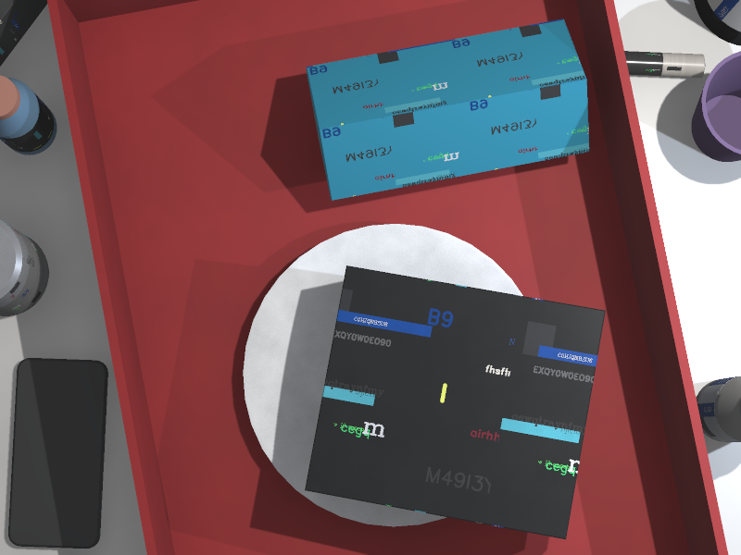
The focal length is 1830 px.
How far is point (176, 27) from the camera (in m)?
1.428
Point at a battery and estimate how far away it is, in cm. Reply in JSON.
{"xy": [665, 64], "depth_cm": 141.4}
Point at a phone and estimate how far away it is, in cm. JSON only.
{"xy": [58, 453], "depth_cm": 139.3}
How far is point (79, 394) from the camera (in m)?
1.397
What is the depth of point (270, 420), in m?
1.386
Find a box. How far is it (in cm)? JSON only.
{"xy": [456, 401], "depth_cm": 130.0}
